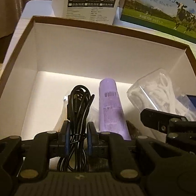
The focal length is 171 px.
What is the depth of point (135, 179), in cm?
5.6
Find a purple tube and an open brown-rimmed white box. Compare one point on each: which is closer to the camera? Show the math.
Purple tube: pixel (110, 107), depth ≈ 25.0 cm
Open brown-rimmed white box: pixel (107, 29), depth ≈ 22.7 cm
Compare the depths: 22.7 < 25.0
Closer: open brown-rimmed white box
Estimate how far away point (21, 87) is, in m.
0.21
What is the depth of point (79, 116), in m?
0.15
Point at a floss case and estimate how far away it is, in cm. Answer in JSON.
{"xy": [155, 87], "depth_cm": 17.5}
